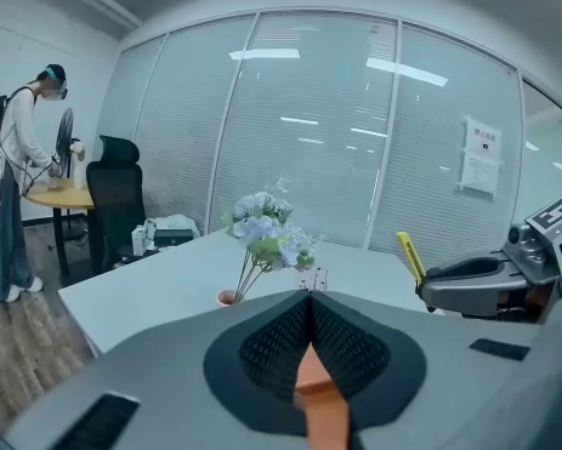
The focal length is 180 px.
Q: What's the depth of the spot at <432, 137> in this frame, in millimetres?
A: Maybe 813 millimetres.
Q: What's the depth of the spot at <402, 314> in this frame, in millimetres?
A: Maybe 65 millimetres.
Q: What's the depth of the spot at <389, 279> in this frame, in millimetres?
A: Maybe 704 millimetres.
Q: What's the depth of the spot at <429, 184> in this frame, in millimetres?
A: Maybe 886 millimetres.
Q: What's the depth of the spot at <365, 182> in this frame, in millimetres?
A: Maybe 998 millimetres.
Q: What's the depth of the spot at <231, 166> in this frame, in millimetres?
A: Maybe 1240 millimetres.
